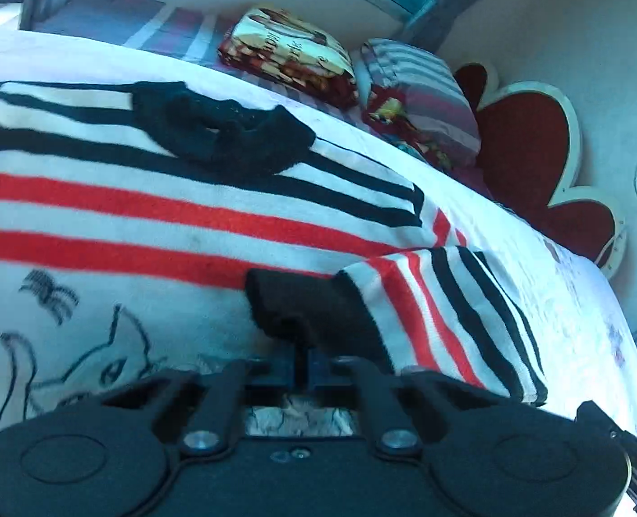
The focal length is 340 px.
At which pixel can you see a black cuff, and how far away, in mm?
(310, 304), 152 mm

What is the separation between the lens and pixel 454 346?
0.586ft

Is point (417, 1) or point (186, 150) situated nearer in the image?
point (186, 150)

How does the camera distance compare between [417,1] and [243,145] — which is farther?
[417,1]

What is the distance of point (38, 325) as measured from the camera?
95 mm

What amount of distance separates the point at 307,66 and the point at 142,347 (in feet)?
3.422

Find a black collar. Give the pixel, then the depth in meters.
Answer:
[228,133], 0.224 meters

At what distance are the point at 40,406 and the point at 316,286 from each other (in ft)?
0.441

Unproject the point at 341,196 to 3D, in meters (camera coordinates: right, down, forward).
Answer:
(0.018, -0.047, 0.249)

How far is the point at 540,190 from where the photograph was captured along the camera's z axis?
3.686ft

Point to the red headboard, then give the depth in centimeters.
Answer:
[531,156], 116.7 centimeters

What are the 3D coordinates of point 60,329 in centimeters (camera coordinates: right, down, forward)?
(-10.1, 2.7, 10.0)

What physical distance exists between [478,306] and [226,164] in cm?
18.7

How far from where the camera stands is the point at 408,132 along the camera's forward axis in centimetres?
114.4

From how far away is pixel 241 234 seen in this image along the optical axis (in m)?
0.179

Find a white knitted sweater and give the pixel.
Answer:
[129,210]

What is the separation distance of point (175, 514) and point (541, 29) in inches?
79.83

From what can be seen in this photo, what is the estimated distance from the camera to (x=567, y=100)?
3.261ft

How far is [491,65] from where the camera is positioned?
54.00 inches

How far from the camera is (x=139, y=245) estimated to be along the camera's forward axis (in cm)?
14.1

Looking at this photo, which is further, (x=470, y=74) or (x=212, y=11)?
(x=470, y=74)

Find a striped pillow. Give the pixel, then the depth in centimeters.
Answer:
(418, 93), 111.3 centimeters

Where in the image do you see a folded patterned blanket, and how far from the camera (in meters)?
(287, 57), 0.907 meters
